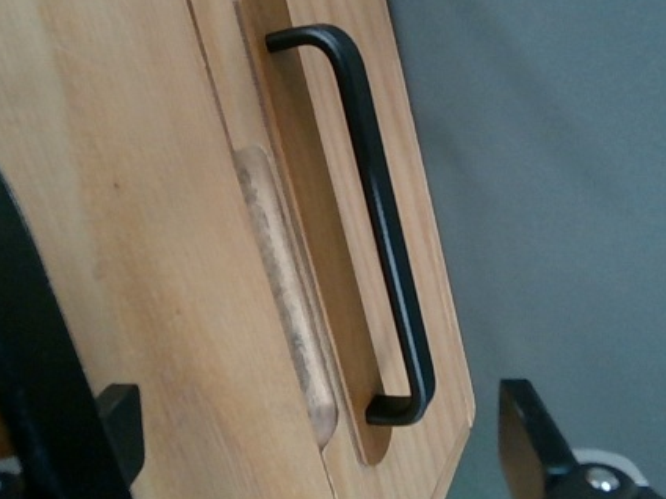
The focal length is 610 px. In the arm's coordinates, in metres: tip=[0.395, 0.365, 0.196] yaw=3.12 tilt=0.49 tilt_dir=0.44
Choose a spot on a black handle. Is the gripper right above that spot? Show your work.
Black handle: at (388, 410)
Spot straight below the gripper: (503, 159)
Offset right in the picture ~ -0.015 m
Offset up in the picture ~ -0.078 m
Picture right, in the arm's axes = (cos(yaw), sin(yaw)) = (cos(3.12), sin(3.12)) = (-1.000, 0.022)
Picture up, in the arm's axes = (-sin(yaw), cos(yaw)) = (-0.022, -1.000)
Move = offset right * picture right + offset up * picture up = -0.015 * (-1.000, 0.022) + (-0.078) * (-0.022, -1.000) = (0.017, 0.078) m
Target = tip + move = (0.395, 0.365) + (0.017, 0.078) = (0.412, 0.443) m
Length of the move = sqrt(0.017**2 + 0.078**2) = 0.080 m
Lined up (within 0.02 m)? 0.080 >= 0.02, so no
